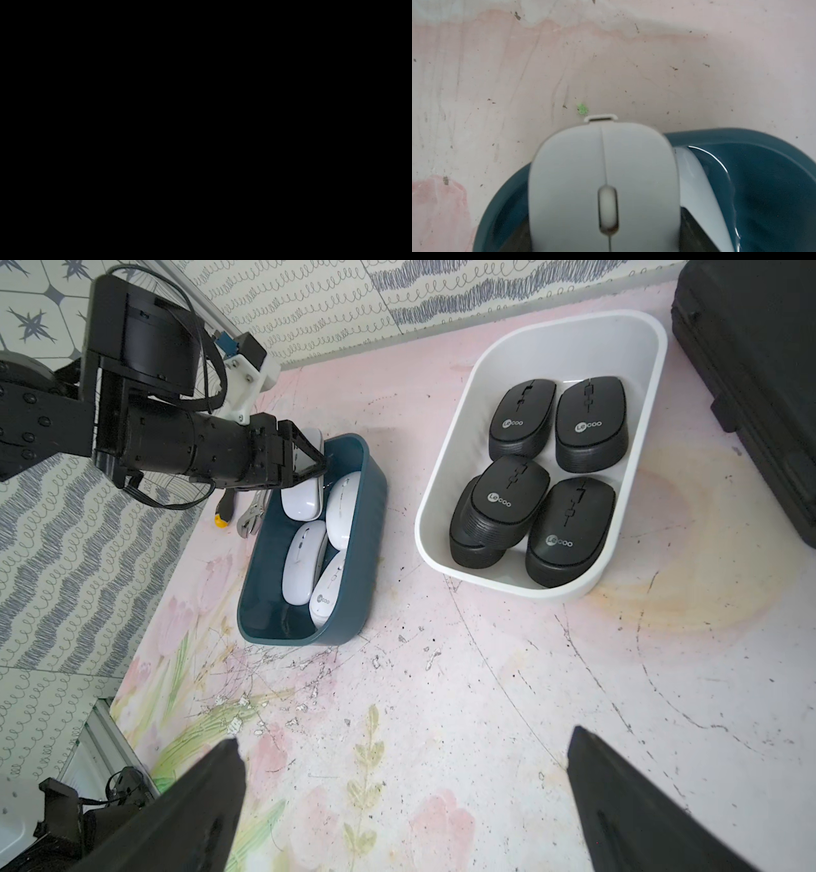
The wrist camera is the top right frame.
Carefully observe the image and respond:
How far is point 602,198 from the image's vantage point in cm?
7.8

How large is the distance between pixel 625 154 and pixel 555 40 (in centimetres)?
11.0

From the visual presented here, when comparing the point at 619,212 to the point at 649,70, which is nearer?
the point at 619,212

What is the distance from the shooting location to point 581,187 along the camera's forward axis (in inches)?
3.00

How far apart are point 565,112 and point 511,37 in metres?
0.07

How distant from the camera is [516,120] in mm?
157

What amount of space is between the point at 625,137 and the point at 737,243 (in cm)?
13.7

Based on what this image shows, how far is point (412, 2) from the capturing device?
0.14 metres

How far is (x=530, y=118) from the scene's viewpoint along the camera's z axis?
0.16m

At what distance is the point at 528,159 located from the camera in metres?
0.16

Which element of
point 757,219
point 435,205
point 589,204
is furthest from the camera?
point 435,205

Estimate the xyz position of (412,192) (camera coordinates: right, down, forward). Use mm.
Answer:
(-154, 47, 164)

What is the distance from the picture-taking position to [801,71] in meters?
0.16

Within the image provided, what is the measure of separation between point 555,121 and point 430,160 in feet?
0.33

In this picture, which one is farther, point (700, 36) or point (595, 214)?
point (700, 36)

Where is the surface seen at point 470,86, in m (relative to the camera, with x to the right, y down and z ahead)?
(-0.107, -0.028, 0.154)

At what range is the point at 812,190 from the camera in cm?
9.8

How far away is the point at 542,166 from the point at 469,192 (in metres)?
0.13

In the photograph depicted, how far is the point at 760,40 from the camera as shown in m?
0.15

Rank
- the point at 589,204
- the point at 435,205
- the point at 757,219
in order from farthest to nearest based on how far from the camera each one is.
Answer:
1. the point at 435,205
2. the point at 757,219
3. the point at 589,204

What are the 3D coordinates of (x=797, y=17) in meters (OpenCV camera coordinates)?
(0.132, -0.074, 0.151)

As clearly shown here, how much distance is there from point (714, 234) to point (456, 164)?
0.18 metres
